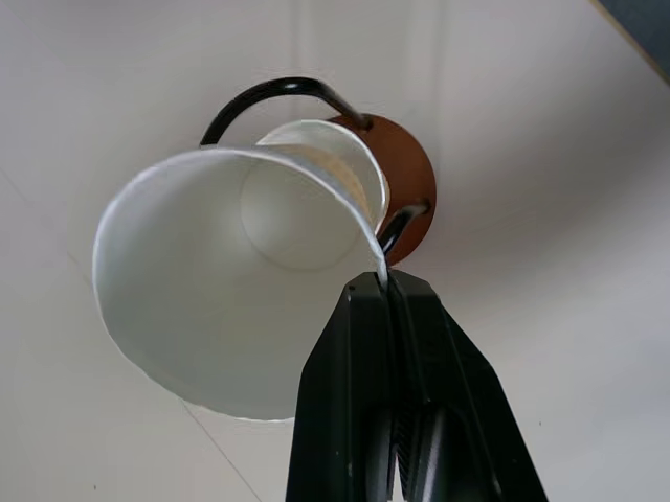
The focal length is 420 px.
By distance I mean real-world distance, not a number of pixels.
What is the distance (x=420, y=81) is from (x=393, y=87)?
1.7 centimetres

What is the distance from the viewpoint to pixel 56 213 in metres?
0.34

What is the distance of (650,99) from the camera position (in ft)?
0.75

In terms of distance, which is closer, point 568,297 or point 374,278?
point 374,278

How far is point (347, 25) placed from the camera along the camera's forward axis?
260 millimetres

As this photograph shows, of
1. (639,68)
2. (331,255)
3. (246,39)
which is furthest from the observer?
(246,39)

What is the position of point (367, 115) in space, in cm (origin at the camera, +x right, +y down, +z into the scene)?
(2.1, -8.7, 25.9)

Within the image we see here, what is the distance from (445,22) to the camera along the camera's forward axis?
0.806 ft

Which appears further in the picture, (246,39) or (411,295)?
(246,39)

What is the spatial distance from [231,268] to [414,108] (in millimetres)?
164

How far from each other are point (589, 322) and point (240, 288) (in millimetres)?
226

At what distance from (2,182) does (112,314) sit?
13.60 inches

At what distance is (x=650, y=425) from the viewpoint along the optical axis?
0.867 feet

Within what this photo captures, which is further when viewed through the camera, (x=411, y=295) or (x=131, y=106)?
(x=131, y=106)

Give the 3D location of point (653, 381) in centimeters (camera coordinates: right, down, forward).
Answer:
(20.4, 8.2, 25.9)

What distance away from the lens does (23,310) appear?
36.5cm

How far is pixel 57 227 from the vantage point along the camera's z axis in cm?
34.2

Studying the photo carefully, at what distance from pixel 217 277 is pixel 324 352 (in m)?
0.10

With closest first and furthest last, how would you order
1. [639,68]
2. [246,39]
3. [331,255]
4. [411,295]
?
[411,295]
[331,255]
[639,68]
[246,39]

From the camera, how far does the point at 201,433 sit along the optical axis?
1.153 ft

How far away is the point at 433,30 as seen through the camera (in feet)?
0.81

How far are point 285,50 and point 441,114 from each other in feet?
0.36

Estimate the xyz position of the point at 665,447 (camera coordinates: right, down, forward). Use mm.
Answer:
(216, 127, 265)
